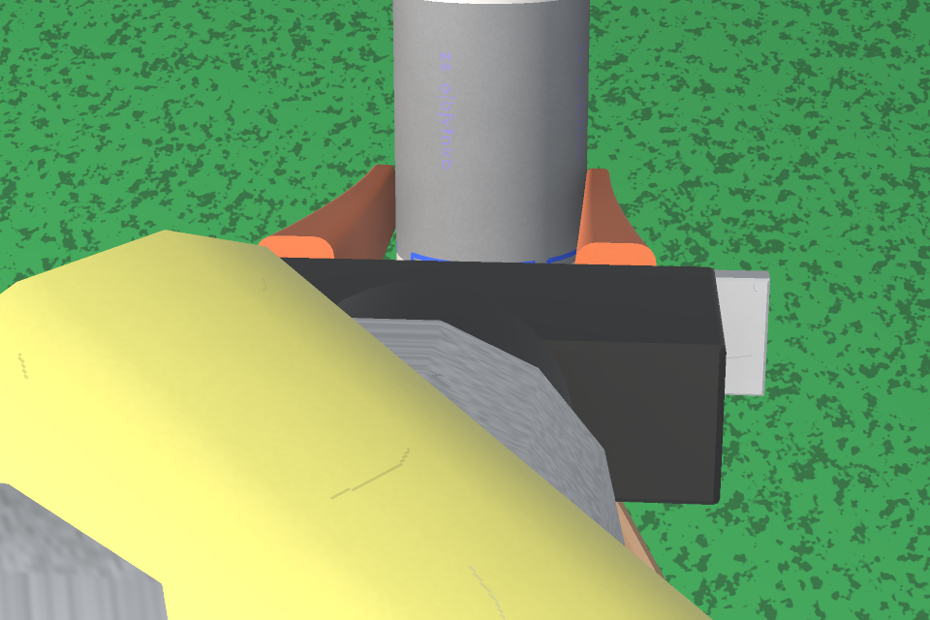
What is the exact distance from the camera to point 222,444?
0.574 ft

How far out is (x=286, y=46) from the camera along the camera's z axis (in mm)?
1781

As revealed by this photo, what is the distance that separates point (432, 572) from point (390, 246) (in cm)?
147.6

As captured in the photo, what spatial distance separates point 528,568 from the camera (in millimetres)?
173

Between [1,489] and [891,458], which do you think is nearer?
[1,489]

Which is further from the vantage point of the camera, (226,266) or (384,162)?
(384,162)

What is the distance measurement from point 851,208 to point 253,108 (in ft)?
1.835

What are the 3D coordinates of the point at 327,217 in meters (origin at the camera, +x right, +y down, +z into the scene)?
(-0.028, -0.019, 0.379)

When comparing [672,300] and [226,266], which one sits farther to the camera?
[672,300]

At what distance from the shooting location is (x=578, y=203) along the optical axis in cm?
43.9

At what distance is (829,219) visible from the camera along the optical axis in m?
1.644

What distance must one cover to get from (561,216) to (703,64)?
1.350 metres

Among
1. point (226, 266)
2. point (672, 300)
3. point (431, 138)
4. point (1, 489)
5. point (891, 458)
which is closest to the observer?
point (1, 489)

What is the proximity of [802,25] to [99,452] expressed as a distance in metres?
1.667

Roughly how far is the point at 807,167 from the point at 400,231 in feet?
4.205

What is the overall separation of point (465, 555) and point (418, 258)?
26.9 centimetres

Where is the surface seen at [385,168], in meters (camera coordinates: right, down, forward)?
(-0.019, -0.034, 0.443)

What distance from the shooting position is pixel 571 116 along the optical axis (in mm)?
429

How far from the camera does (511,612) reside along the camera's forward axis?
0.552 ft

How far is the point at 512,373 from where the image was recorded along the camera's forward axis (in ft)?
0.811

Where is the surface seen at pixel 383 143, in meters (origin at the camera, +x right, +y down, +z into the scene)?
(-0.076, -0.153, 1.709)

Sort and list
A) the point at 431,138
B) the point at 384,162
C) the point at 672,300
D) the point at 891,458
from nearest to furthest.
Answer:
the point at 672,300, the point at 431,138, the point at 891,458, the point at 384,162

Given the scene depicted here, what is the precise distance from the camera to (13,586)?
158mm
